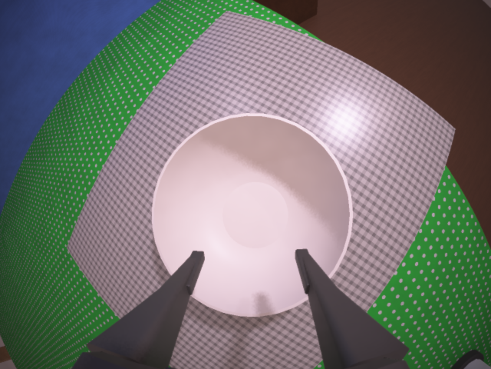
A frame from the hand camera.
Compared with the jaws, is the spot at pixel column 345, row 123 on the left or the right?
right
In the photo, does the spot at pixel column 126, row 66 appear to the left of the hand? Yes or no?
Yes.
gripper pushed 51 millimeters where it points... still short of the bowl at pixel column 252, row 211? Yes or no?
Yes.
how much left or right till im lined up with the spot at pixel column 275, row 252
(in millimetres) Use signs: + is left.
-27
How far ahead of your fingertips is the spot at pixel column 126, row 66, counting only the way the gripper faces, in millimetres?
262
